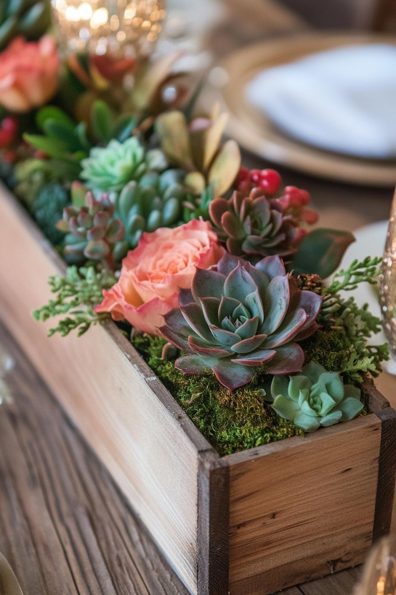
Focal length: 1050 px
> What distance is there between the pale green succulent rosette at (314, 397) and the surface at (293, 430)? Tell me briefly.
Around 2.4 centimetres, point to point.
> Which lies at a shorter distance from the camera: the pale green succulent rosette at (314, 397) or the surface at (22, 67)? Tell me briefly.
Looks like the pale green succulent rosette at (314, 397).
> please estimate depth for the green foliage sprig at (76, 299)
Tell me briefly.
Roughly 74.4 centimetres.
